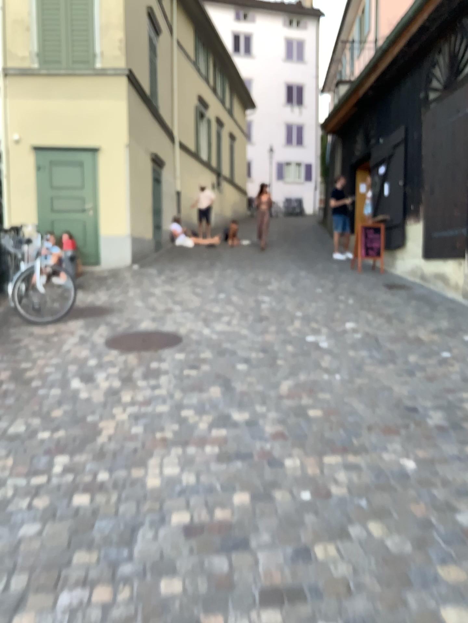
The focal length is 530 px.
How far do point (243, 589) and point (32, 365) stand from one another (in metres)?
3.08

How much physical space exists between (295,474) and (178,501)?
0.61 m

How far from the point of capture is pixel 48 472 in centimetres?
266

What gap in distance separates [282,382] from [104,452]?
160cm

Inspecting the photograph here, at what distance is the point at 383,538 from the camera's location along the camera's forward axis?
214 centimetres

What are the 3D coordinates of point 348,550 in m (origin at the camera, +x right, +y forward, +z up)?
(0.45, 2.06, -0.96)

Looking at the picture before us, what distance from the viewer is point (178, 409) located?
3480 millimetres

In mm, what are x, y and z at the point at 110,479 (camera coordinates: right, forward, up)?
(-604, 2582, -857)

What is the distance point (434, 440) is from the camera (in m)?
3.02

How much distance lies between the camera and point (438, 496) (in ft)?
8.00

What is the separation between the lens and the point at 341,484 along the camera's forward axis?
2.54 meters

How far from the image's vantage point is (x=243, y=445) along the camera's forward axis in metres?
2.94

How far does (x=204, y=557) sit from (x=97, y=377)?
2.33 m

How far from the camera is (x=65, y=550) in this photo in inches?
81.1

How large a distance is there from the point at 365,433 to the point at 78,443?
5.47 feet

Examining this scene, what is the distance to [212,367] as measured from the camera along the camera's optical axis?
438 centimetres

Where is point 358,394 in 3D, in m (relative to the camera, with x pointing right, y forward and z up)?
(0.89, 3.77, -0.64)
